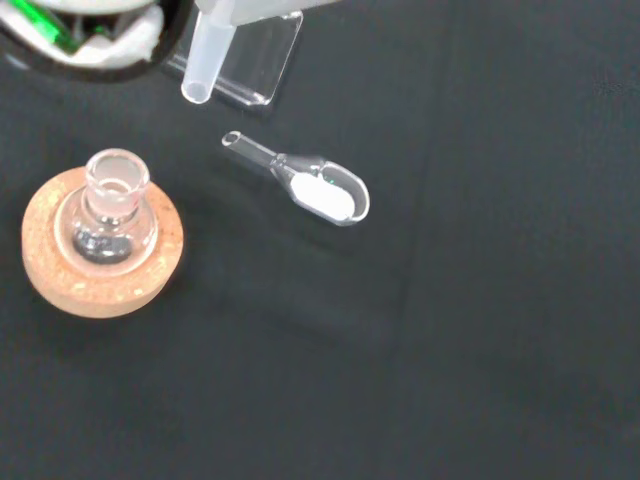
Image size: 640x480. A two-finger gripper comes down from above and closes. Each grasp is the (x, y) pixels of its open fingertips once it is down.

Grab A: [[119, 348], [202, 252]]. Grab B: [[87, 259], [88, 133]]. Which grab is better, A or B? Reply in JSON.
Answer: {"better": "B", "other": "slips"}

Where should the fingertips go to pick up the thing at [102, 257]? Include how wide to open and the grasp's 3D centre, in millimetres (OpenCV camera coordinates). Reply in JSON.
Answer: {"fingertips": [[26, 174], [188, 194]], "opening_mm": 73, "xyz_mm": [-101, -27, 294]}

